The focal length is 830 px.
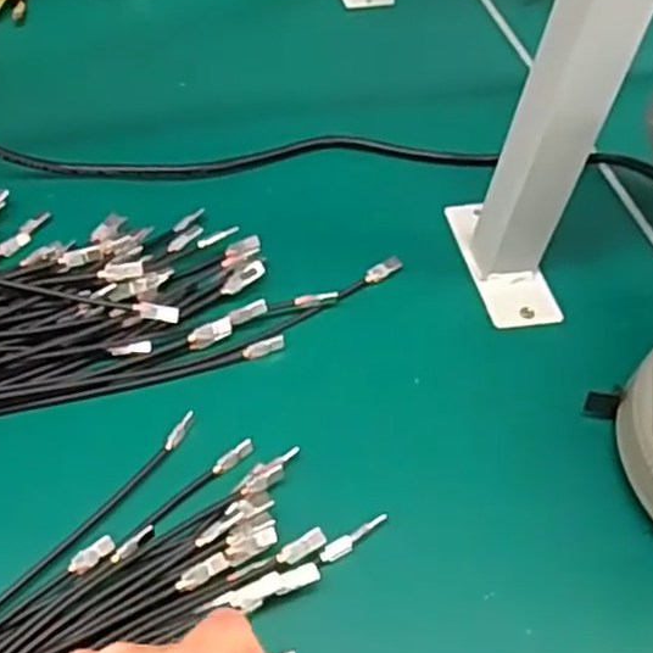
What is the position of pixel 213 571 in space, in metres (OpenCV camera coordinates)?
(-0.050, 0.109, 0.356)

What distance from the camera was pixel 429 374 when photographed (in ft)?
1.518

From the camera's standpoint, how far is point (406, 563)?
0.384 m

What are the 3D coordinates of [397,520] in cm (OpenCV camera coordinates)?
(3.2, 9.2, 39.6)

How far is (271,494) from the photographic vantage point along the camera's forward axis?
1.278 feet

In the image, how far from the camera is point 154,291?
469 millimetres

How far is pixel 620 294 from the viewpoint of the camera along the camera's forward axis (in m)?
0.512

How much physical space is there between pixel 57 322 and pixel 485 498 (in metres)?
0.240

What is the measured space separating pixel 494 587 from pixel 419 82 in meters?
0.391

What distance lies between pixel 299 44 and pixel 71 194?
0.241m

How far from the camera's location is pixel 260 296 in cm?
47.2

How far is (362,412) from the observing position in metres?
0.441

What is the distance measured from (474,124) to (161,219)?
0.230 m

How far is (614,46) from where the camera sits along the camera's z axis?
40.7 centimetres

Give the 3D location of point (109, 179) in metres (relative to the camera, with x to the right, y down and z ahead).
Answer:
(-0.144, -0.096, 0.540)

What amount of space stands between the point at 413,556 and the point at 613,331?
0.185 meters

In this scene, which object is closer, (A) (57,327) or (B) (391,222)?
(A) (57,327)

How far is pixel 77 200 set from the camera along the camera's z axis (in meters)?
0.523

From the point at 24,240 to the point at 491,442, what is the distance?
11.67 inches

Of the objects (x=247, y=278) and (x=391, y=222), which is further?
(x=391, y=222)

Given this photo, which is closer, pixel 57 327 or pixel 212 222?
pixel 57 327
